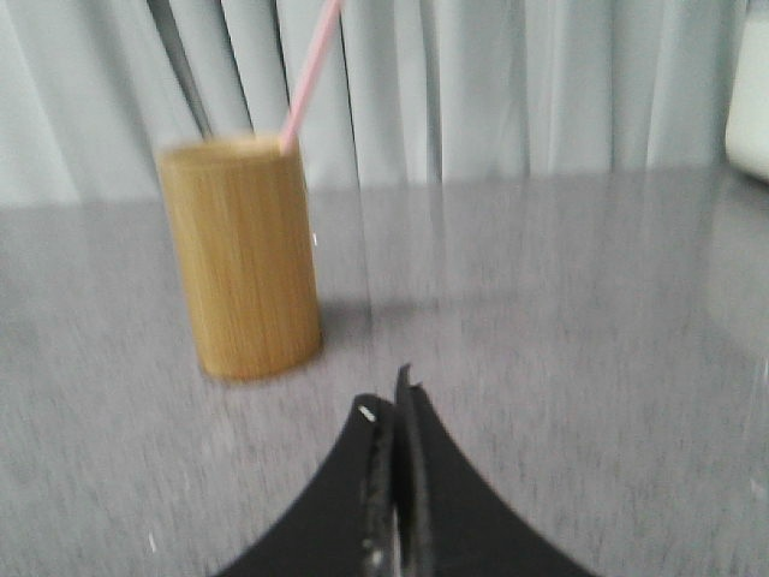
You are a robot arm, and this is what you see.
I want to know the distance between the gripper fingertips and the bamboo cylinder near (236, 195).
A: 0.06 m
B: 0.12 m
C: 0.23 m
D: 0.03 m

C

